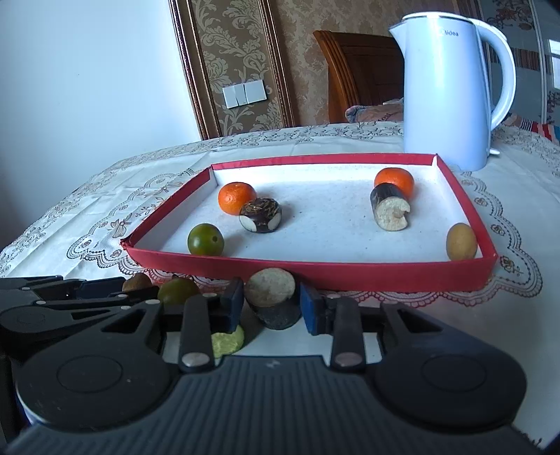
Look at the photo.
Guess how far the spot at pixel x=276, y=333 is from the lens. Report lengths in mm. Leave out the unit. 161
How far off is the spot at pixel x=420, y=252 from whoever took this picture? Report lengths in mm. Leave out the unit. 188
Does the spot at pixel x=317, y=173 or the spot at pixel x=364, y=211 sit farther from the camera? spot at pixel x=317, y=173
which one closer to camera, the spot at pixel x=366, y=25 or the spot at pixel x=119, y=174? spot at pixel x=119, y=174
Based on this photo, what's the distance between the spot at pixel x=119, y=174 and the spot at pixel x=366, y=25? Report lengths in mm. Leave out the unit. 1458
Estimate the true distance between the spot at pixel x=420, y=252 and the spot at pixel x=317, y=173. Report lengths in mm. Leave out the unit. 177
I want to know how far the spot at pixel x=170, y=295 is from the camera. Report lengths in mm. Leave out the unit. 173
